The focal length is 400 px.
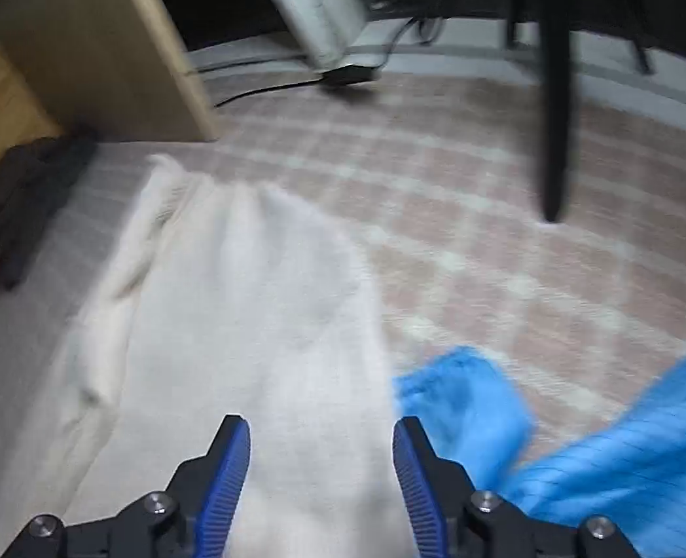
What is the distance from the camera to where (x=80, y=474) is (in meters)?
0.188

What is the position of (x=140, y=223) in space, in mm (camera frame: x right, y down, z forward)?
(-147, -44, 268)

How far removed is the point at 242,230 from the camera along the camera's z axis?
22.8 centimetres

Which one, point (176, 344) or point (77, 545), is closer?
point (77, 545)

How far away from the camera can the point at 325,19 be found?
0.307m

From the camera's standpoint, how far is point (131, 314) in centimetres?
22.8

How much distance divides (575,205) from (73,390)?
308 mm

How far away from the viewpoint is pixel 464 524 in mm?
69

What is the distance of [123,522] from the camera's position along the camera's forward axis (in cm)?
6.0

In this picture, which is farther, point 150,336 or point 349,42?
point 349,42

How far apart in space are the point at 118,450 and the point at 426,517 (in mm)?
185

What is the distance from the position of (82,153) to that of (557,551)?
0.620m

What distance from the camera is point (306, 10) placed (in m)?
0.294

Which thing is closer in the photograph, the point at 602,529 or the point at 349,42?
the point at 602,529

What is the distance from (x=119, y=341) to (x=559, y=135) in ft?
0.862

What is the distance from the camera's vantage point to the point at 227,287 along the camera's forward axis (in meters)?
0.213

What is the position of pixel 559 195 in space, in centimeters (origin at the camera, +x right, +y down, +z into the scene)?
(10.1, -4.1, 16.7)

